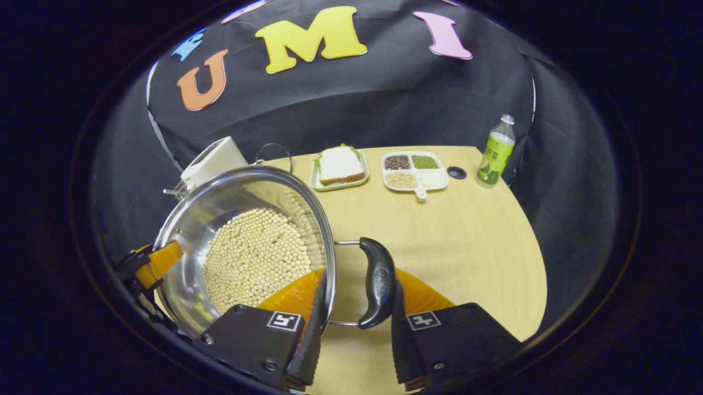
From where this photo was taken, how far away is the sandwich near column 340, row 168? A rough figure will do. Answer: 434 millimetres.
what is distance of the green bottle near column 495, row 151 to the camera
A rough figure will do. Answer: 273 millimetres or so.
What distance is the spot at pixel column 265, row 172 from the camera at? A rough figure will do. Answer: Looks like 186 millimetres.
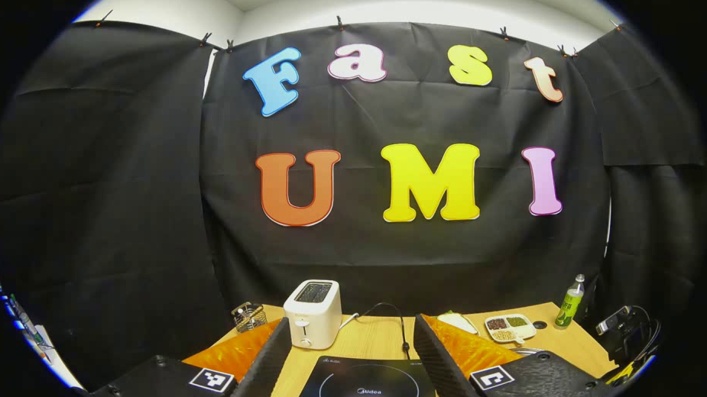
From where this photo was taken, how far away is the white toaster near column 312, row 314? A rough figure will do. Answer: 511 millimetres.
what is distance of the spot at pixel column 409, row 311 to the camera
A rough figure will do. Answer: 776 millimetres or so.
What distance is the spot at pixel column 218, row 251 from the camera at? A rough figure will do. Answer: Looks like 854 millimetres.
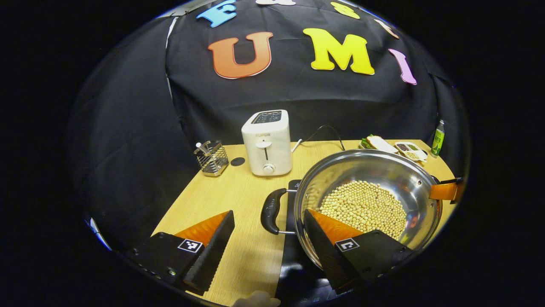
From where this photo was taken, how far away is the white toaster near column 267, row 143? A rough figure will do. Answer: 318 millimetres.
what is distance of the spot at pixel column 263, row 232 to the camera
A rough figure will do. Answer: 215 millimetres or so.
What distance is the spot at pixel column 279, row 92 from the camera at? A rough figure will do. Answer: Looks like 526 millimetres.
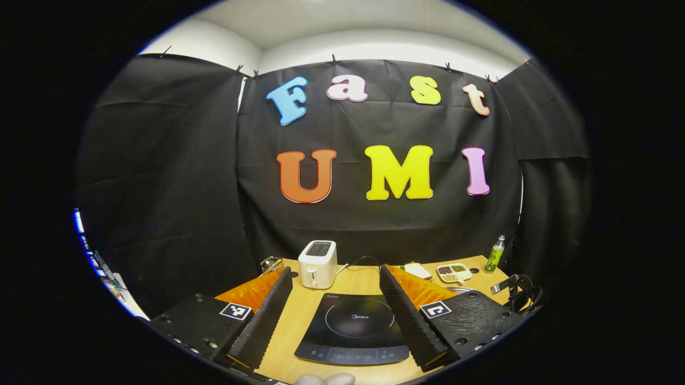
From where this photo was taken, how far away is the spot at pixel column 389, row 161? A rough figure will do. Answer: 833 millimetres.
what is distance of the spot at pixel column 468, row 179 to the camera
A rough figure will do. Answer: 752 millimetres or so.
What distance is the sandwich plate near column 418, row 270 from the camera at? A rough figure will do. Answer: Looks like 618 millimetres.
